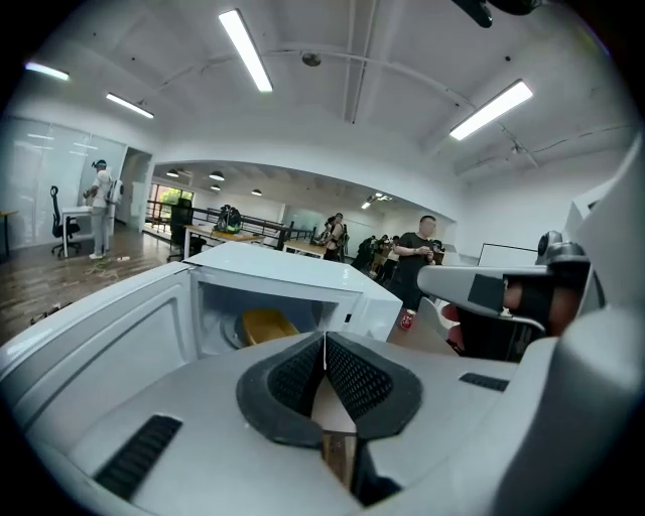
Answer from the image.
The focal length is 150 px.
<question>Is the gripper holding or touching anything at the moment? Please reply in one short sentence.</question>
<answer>The gripper doesn't appear to be holding anything.</answer>
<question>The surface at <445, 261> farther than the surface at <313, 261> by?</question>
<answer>241 centimeters</answer>
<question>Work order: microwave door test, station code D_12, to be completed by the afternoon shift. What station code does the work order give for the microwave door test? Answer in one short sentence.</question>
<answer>The station code for the microwave door test is D_12.</answer>
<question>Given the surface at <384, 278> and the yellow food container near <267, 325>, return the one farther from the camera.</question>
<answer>The surface at <384, 278></answer>
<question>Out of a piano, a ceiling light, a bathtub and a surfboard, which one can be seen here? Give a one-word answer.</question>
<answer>Light</answer>
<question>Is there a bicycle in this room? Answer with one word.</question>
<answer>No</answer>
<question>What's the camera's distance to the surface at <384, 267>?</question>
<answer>451 centimeters</answer>
